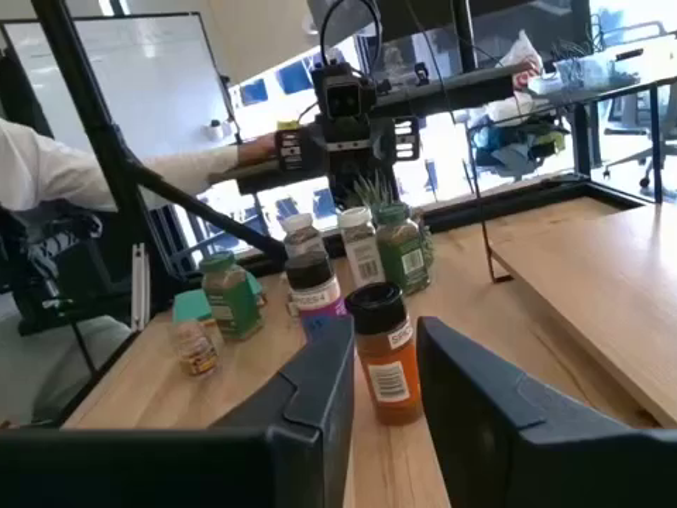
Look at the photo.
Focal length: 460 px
Q: Which object lies further away from the lens, the spot at pixel [342, 360] or the spot at pixel [95, 404]?
A: spot at pixel [95, 404]
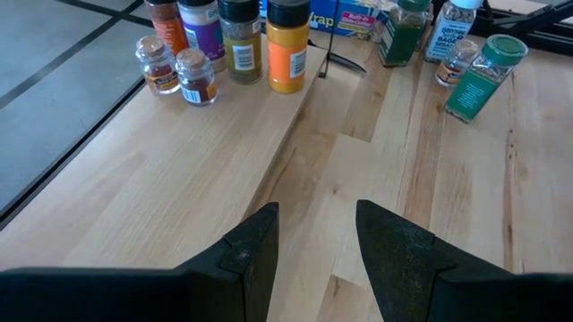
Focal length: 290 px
Q: Which object lies further away from the lens, the spot at pixel [392, 178] or the spot at pixel [34, 111]?
A: spot at pixel [34, 111]
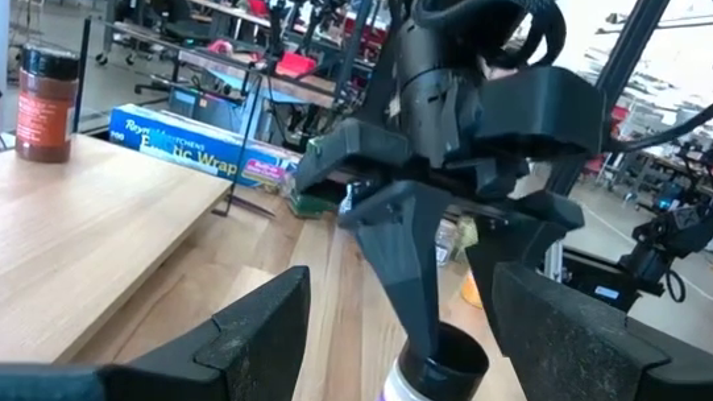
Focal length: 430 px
Q: Which object lies further away from the lens, the spot at pixel [696, 326] or the spot at pixel [194, 214]?
A: spot at pixel [696, 326]
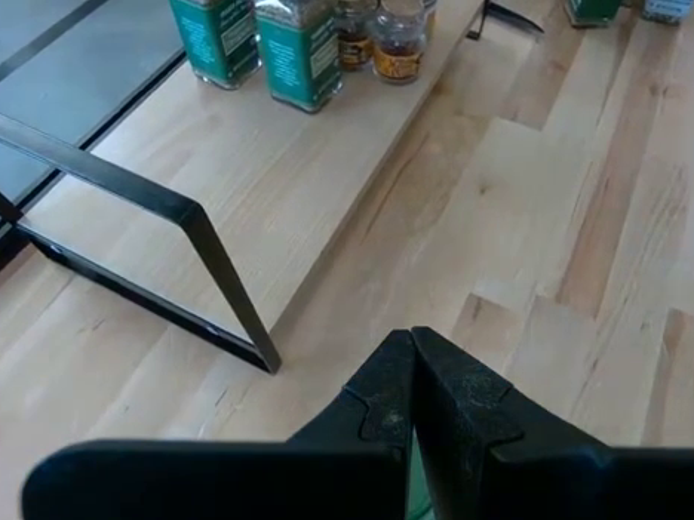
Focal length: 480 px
Q: Which object lies further away from the lens, the spot at pixel [605, 191] or the spot at pixel [113, 337]?
A: spot at pixel [605, 191]
